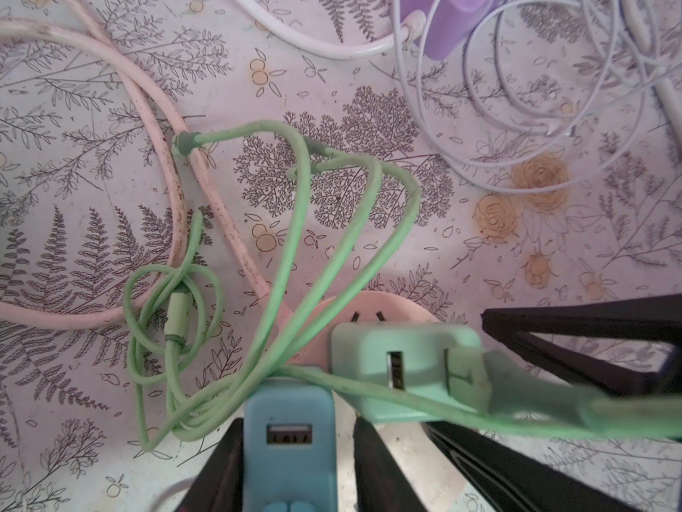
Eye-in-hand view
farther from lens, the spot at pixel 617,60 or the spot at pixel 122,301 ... The spot at pixel 617,60.
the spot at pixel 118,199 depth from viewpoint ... 142mm.
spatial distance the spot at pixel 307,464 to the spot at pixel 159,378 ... 93mm.
